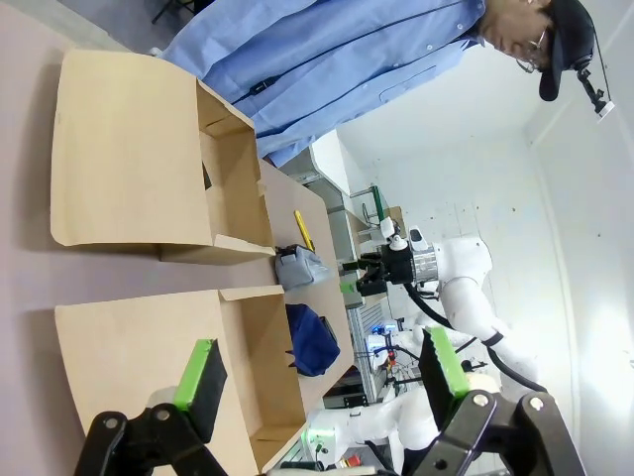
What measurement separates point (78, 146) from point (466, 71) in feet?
10.157

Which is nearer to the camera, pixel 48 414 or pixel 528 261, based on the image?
pixel 48 414

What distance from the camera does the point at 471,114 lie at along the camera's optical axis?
323.3cm

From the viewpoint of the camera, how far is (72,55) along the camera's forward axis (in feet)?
0.927

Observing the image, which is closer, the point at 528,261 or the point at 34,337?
the point at 34,337

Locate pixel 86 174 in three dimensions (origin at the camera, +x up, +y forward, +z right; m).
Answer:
(0.066, 0.290, -0.220)

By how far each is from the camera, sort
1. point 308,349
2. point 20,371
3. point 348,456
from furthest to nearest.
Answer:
point 348,456 > point 308,349 > point 20,371

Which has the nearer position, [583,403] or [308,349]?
[308,349]

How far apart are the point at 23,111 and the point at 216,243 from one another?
0.884 feet

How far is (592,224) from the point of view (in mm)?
2575

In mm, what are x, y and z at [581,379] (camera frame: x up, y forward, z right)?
(-1405, 2804, 2743)

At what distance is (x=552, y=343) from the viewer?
308.7 cm

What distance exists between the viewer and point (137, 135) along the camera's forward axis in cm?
33.9

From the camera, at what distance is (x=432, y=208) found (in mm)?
3723

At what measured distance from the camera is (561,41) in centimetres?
47.0

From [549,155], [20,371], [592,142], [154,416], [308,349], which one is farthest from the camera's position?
[549,155]

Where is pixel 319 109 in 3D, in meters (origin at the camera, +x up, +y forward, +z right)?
(0.272, 0.700, 0.006)

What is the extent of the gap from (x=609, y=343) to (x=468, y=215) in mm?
1992

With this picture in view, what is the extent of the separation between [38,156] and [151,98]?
14.5 centimetres

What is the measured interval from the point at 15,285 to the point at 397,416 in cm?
101.8

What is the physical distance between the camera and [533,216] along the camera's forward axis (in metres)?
3.342

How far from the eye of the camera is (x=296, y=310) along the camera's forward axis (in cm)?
71.2

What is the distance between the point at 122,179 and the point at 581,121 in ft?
11.419
